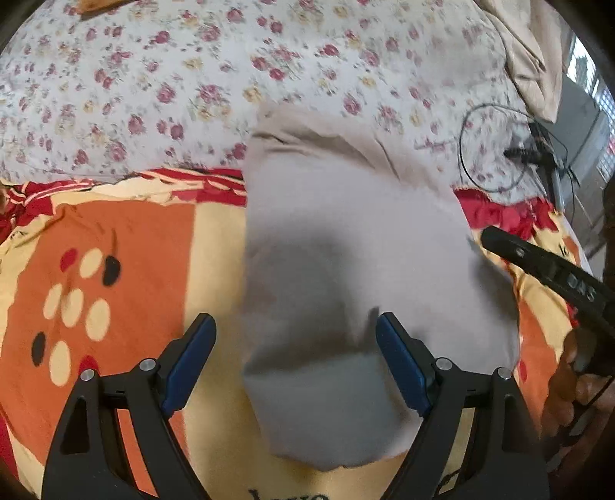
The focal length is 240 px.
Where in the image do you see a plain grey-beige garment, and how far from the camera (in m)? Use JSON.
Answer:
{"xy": [346, 246], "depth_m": 0.144}

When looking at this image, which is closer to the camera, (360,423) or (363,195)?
(360,423)

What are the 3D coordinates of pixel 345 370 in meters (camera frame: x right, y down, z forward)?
(0.024, 0.057, 0.103)

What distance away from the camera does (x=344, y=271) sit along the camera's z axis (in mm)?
135

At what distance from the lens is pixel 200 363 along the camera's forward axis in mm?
88

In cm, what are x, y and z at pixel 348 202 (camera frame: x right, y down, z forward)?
(3.7, -3.6, 16.6)

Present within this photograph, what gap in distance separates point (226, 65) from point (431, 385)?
37.4 cm

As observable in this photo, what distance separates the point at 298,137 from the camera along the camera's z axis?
0.674 ft

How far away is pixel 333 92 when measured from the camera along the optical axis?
27.9 centimetres

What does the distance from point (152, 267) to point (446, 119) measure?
500 millimetres

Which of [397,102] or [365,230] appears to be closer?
[365,230]

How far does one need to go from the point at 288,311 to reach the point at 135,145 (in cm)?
30.9

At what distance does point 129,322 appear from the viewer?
149 millimetres

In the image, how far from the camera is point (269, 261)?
147mm

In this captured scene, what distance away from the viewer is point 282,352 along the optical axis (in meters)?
0.111

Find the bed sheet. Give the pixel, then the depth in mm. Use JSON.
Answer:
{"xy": [200, 77], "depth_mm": 234}

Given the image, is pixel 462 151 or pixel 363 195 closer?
pixel 363 195

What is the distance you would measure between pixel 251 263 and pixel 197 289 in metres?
0.066

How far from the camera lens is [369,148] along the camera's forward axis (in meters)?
0.197

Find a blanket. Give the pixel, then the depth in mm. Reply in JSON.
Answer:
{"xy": [127, 246], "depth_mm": 197}
